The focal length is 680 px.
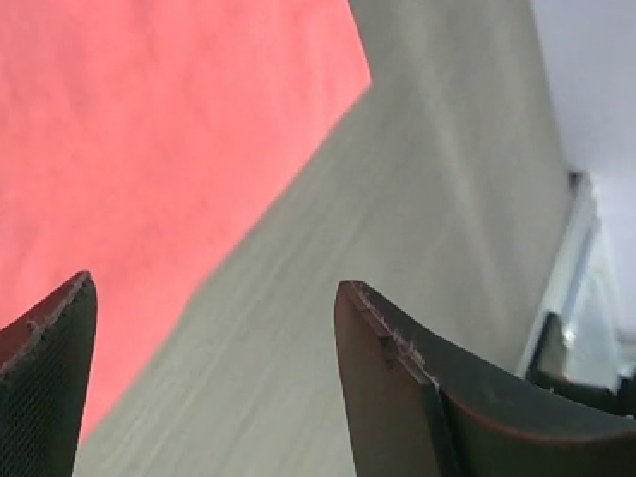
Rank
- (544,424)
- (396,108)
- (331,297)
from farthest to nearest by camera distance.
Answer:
(396,108) > (331,297) > (544,424)

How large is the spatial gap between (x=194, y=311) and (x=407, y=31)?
0.851 ft

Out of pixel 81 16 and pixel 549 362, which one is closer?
pixel 81 16

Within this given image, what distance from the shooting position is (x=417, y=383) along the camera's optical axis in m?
0.090

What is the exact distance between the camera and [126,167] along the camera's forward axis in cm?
23.7

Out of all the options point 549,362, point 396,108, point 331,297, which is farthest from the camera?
point 549,362

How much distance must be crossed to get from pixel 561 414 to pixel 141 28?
204 mm

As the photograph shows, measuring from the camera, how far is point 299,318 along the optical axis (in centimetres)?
36.4

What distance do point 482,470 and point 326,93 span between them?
0.269 metres

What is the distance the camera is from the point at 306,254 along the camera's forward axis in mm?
367

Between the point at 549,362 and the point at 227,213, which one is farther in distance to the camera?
the point at 549,362

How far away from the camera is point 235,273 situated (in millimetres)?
319

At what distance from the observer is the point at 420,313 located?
48.6 centimetres

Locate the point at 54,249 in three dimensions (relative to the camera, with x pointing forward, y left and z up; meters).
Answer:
(0.214, 0.087, -0.004)

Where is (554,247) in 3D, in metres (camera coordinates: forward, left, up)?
(0.750, -0.248, -0.009)

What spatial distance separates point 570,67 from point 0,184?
68.1cm

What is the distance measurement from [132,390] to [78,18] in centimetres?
14.6

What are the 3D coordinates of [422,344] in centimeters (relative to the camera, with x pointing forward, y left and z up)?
(10.4, -1.5, -1.6)

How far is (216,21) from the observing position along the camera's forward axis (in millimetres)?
265

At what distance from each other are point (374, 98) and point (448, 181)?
4.79 inches

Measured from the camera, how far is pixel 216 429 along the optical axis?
0.312 m

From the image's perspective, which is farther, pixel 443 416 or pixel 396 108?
pixel 396 108

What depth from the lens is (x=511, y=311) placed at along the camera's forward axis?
0.646 meters
